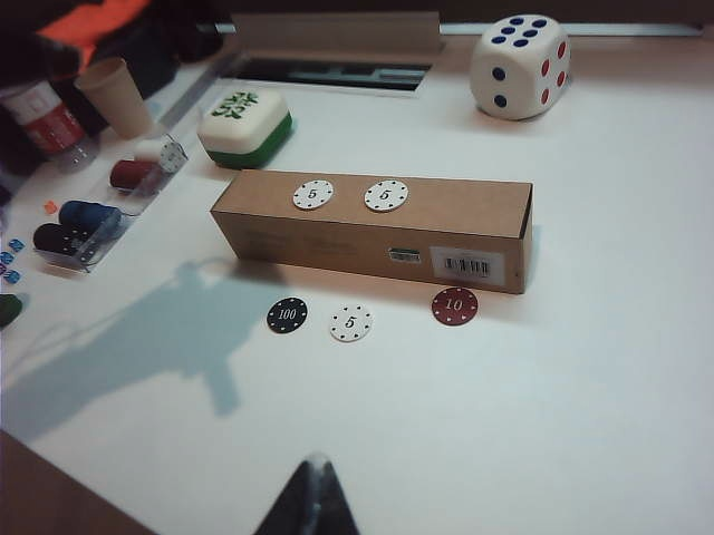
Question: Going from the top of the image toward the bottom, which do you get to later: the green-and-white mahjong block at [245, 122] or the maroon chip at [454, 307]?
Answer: the maroon chip

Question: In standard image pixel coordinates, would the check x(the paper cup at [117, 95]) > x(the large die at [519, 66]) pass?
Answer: no

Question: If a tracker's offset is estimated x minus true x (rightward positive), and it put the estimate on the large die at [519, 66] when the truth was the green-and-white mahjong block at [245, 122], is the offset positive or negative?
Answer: positive

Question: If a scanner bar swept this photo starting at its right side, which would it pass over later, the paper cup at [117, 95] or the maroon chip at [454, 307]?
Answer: the paper cup

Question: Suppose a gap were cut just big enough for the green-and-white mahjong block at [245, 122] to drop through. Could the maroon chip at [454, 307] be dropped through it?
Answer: yes

